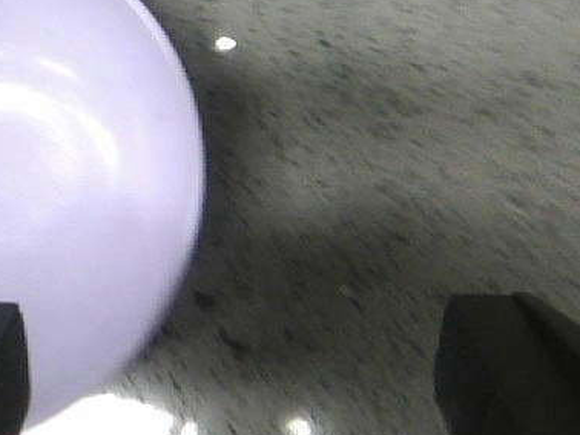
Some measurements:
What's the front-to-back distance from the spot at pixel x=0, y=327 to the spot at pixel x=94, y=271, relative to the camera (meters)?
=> 0.113
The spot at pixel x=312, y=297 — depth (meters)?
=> 0.243
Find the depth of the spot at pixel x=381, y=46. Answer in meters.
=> 0.251
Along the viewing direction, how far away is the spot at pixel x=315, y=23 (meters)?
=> 0.250
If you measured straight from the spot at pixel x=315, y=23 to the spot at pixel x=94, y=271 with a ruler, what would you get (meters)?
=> 0.109
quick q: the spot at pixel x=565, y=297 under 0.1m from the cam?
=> no
